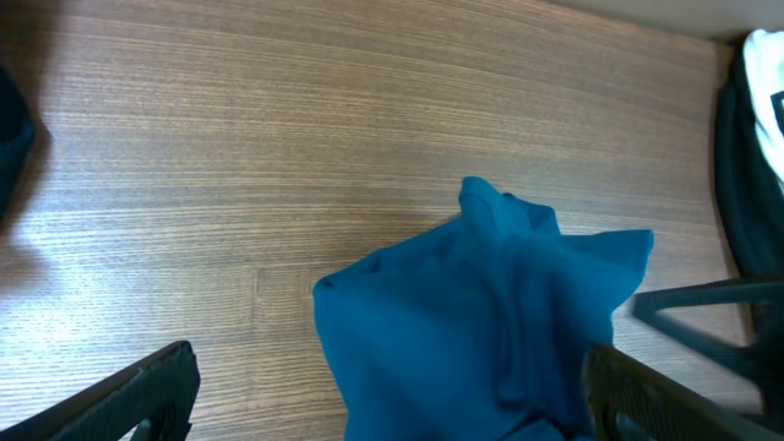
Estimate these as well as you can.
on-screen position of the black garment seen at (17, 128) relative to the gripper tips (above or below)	above
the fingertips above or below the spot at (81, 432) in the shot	above
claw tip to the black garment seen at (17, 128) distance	0.29 metres
